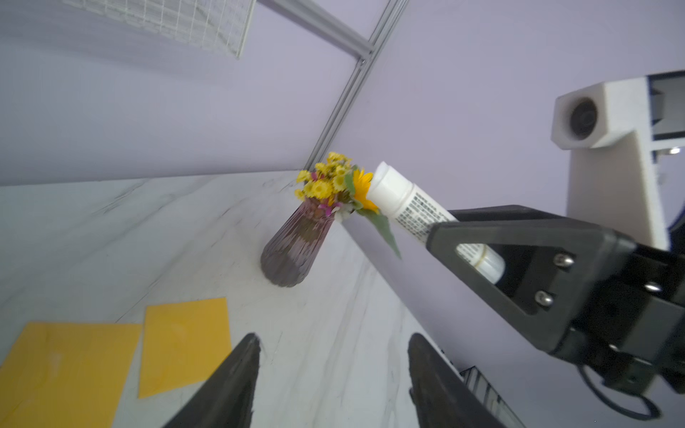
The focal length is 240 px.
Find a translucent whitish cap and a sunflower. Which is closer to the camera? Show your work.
Translucent whitish cap: pixel (391, 188), depth ≈ 14.0 cm
Sunflower: pixel (360, 189), depth ≈ 34.5 cm
Compare the depths: 14.0 < 34.5
Closer: translucent whitish cap
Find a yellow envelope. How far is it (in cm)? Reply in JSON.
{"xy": [186, 336], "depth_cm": 35.1}
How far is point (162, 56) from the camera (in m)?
0.394
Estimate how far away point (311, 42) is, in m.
0.544
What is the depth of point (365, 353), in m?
0.484
